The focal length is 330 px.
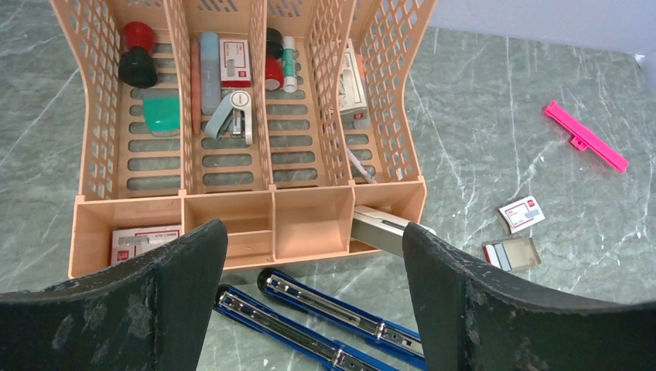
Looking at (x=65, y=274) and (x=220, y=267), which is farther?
(x=65, y=274)

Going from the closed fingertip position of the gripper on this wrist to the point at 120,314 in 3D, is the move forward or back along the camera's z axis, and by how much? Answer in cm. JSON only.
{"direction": "back", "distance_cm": 7.7}

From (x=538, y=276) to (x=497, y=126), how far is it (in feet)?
0.776

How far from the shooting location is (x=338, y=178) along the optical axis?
38.3 centimetres

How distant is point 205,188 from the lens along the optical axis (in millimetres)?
386

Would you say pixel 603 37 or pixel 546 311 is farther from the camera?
pixel 603 37

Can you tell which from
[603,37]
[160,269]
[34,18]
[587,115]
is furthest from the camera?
[603,37]

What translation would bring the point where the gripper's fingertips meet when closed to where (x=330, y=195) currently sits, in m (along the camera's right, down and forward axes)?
(0.010, -0.009, 0.204)

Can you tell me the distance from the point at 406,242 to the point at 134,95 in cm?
40.1

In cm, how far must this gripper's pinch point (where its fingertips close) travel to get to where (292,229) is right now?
22.6

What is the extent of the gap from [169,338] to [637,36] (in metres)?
0.947

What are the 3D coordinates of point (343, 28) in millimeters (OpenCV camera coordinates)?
(16, -156, 326)

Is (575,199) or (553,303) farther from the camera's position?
(575,199)

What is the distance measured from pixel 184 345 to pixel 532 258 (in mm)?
490

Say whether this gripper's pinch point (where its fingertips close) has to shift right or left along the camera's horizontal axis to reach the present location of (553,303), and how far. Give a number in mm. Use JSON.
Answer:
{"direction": "right", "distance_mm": 48}

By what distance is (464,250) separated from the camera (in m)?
0.445

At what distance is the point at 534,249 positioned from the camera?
461 millimetres

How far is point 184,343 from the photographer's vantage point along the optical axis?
10.5cm

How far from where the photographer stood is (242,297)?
0.336 meters

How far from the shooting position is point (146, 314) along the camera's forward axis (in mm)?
83

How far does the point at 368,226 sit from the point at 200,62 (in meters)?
0.296

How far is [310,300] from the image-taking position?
13.80 inches

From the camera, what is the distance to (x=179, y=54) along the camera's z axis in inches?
12.71

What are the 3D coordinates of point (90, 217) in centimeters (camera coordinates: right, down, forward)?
(-20.9, 2.7, 29.3)

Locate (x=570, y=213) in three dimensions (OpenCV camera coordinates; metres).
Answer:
(0.376, 0.040, 0.511)

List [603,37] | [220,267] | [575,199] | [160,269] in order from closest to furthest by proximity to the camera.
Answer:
[160,269]
[220,267]
[575,199]
[603,37]

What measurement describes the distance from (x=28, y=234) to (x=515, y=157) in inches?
25.03
